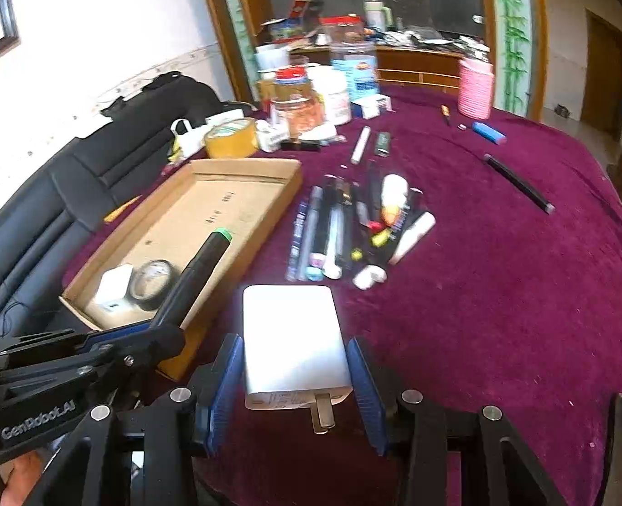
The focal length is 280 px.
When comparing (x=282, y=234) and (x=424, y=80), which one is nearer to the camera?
(x=282, y=234)

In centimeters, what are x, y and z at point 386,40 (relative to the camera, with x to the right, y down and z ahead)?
(35.7, -97.1, 97.6)

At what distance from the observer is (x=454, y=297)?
233 mm

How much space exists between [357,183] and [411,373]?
26.2 cm

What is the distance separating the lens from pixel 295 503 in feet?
0.438

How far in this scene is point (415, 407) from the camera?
0.227 feet

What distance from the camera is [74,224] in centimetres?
84.6

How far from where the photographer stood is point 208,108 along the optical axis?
1.377 m

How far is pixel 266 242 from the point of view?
31.3cm

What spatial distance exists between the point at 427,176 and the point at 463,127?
0.778 ft

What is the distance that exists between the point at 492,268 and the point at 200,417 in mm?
287

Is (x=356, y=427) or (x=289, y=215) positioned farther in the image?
(x=289, y=215)

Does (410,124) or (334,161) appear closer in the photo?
(334,161)

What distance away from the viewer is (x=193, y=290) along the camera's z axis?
0.516ft

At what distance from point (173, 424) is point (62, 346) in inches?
4.35

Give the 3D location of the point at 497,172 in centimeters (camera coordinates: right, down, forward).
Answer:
(29.9, -13.1, 36.3)

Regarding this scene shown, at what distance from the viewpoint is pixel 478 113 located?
1.654 ft

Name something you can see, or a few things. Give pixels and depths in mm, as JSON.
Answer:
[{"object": "desk", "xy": [503, 272], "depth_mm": 241}, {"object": "white charger", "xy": [293, 341], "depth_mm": 117}, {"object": "small white cube", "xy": [114, 288], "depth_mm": 252}, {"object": "lone black stick", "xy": [519, 183], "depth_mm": 326}]
